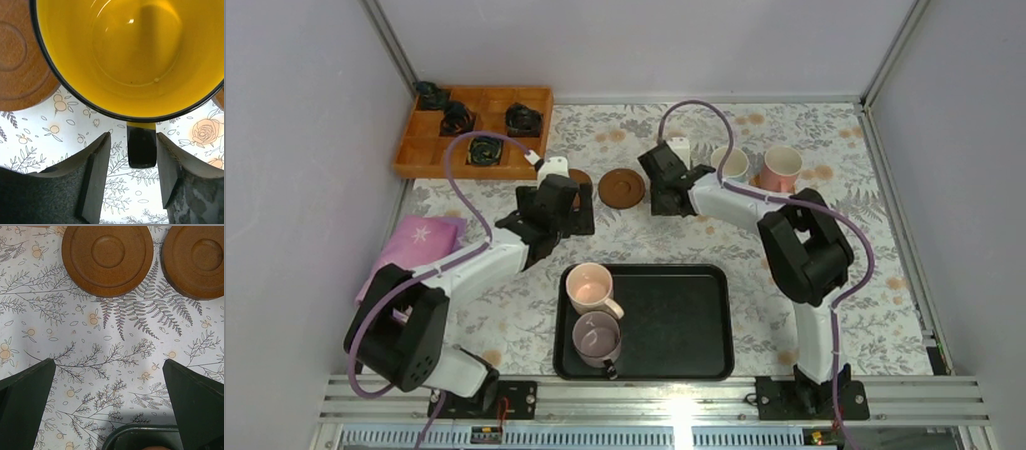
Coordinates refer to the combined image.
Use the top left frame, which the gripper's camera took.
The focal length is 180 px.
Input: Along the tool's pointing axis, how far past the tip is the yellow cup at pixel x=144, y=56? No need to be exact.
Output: roughly 6 centimetres
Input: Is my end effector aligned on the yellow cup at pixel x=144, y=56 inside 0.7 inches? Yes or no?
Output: no
